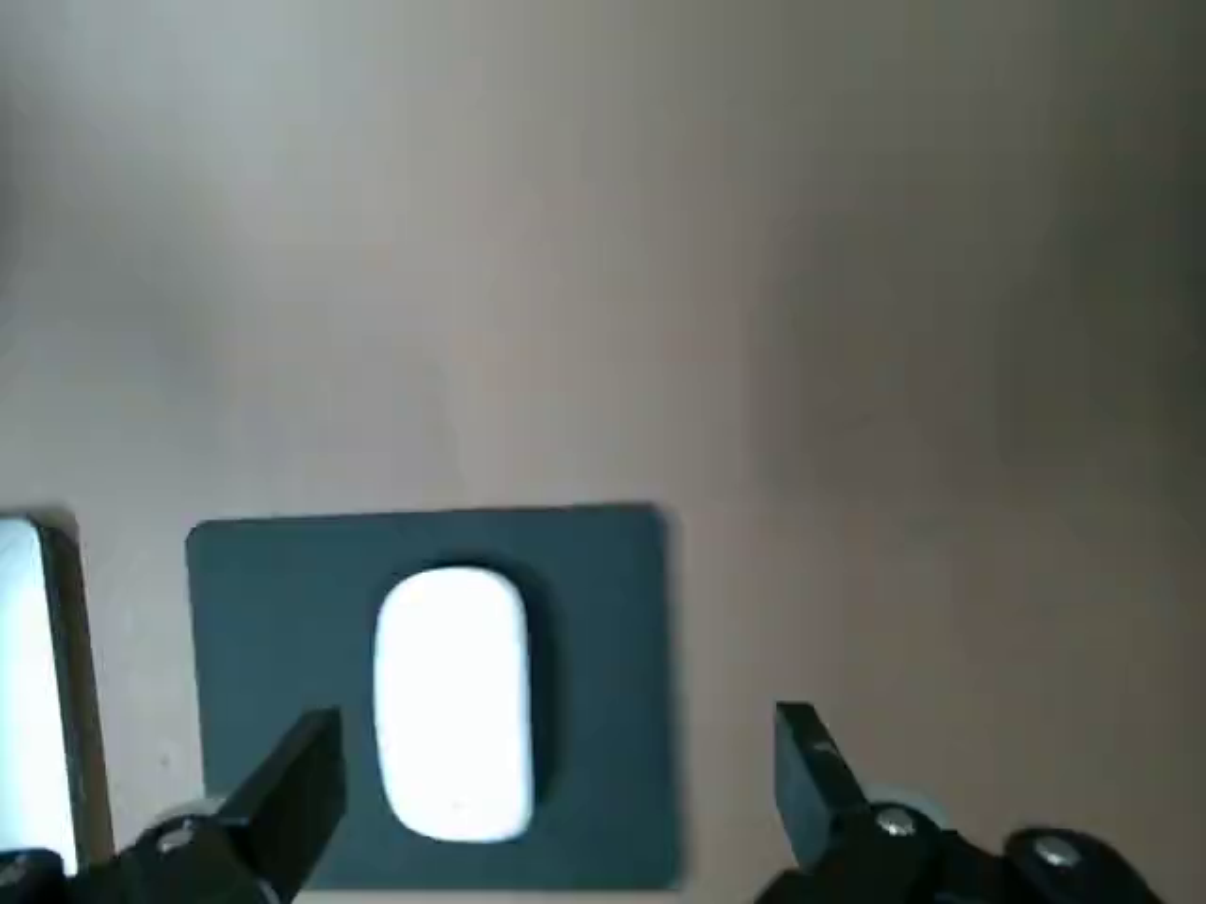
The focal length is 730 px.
Input: Tell me the width of the white mouse at x=449, y=650 in the real world. [inches]
Output: around 2.5 inches
Input: Along whichever side is longest, how long is the white mouse at x=449, y=650? [inches]
Output: around 4.4 inches
